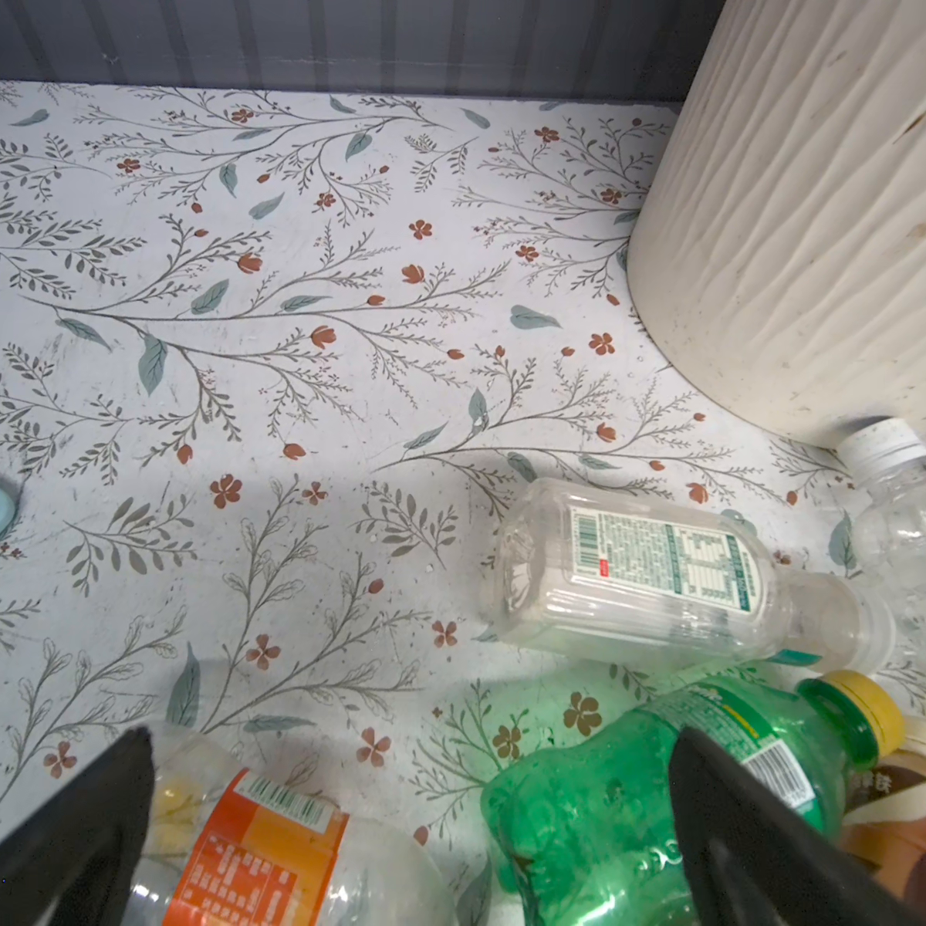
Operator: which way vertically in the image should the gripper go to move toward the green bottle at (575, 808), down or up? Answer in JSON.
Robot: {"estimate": "down"}
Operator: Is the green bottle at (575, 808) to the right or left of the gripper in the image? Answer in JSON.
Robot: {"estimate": "right"}
